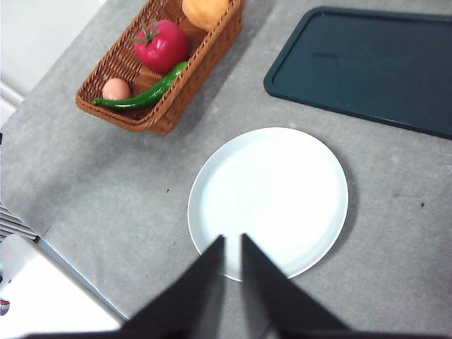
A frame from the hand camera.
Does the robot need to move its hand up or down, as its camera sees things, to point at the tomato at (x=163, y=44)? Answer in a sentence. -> In the wrist camera frame, the gripper points at the tomato at (x=163, y=44) by going up.
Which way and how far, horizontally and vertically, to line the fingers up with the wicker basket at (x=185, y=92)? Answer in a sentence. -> Lining the jaws up with the wicker basket at (x=185, y=92) requires a translation of 69 millimetres left and 6 millimetres up.
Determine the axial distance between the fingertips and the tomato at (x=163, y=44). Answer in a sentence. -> In the gripper's forward direction, the gap from the tips to the tomato at (x=163, y=44) measures 422 millimetres.
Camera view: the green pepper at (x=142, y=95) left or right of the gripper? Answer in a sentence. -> To grasp the green pepper at (x=142, y=95), the jaws have to slide left.
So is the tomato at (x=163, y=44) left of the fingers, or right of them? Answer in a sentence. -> The tomato at (x=163, y=44) is positioned to the gripper's left.
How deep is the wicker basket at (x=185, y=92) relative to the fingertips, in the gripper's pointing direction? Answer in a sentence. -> Looking down the gripper's axis, the fingertips are behind the wicker basket at (x=185, y=92) by 378 millimetres.
